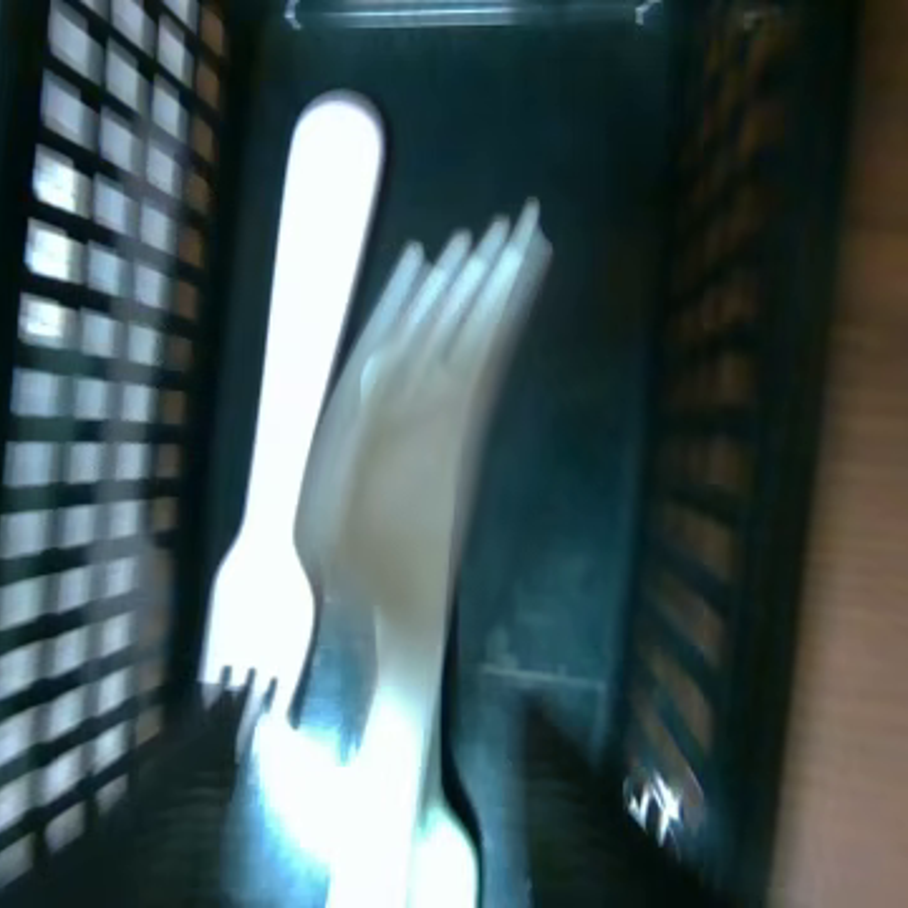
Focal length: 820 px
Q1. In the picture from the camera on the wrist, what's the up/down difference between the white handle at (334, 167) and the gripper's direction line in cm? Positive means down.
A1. -5.2

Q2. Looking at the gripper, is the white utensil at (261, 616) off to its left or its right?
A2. left

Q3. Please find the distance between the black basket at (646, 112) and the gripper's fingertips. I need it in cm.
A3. 14.7

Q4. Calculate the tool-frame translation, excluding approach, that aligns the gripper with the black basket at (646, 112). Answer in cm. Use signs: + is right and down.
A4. [5.8, -6.5]

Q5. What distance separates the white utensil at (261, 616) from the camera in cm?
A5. 18.6

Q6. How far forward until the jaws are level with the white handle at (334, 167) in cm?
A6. 12.5

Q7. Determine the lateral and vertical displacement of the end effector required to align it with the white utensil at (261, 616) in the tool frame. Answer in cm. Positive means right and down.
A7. [-2.6, 4.1]

